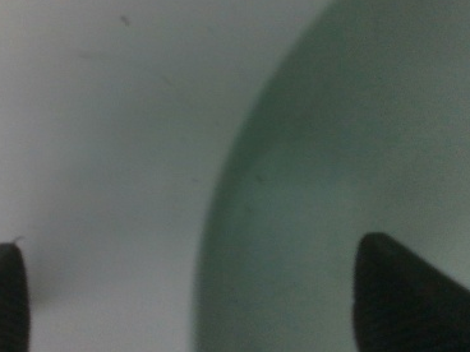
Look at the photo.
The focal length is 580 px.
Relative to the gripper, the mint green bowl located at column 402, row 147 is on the right.
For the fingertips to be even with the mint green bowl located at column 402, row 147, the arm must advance 4 centimetres.
